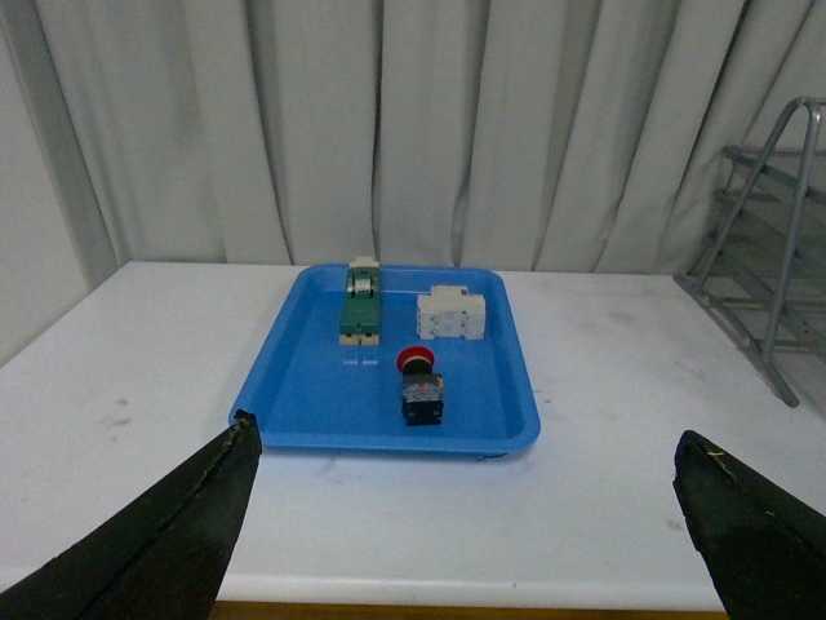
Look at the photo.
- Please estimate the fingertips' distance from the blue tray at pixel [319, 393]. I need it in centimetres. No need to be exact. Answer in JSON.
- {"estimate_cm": 42}
